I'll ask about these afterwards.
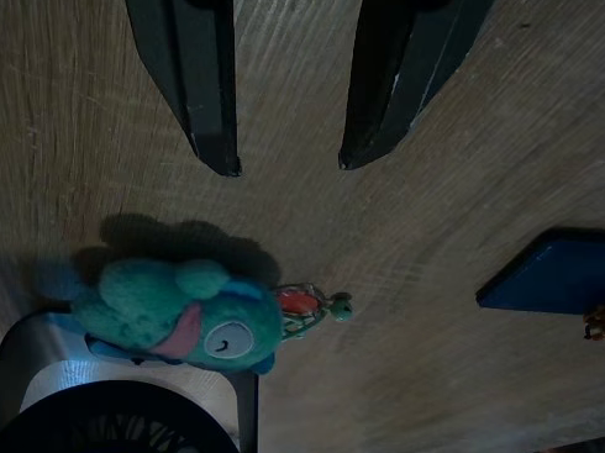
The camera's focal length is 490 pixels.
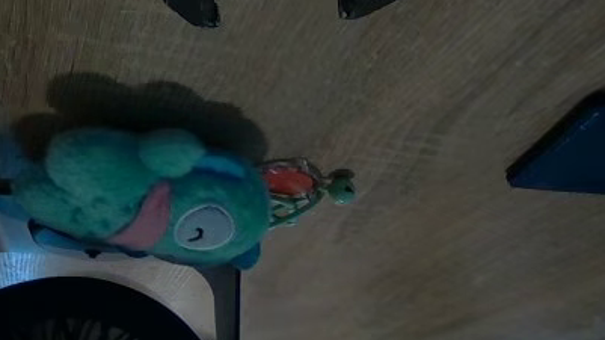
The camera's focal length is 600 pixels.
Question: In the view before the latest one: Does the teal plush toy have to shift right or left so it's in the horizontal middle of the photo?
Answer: right

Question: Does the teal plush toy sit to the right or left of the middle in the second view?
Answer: left

